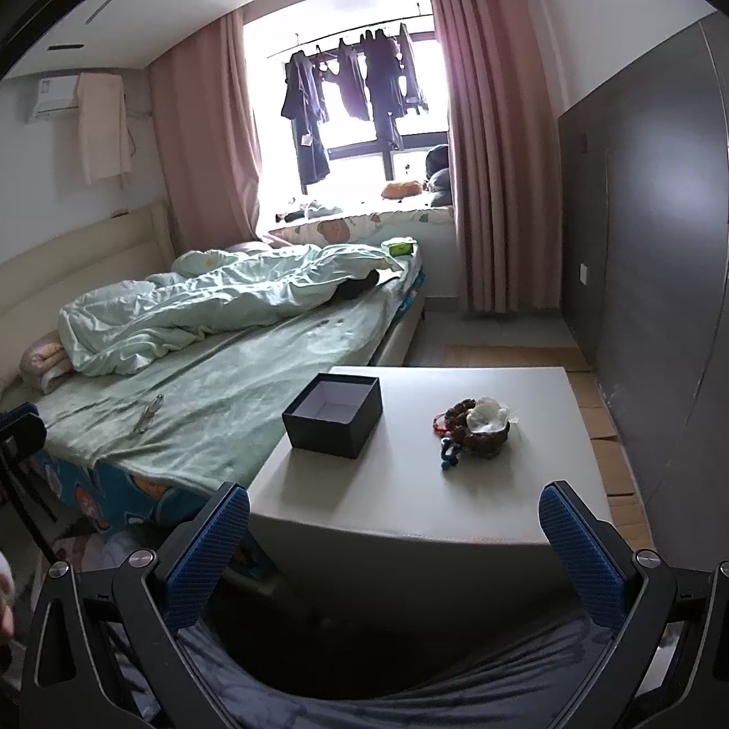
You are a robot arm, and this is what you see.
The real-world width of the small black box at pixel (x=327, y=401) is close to 5 inches.
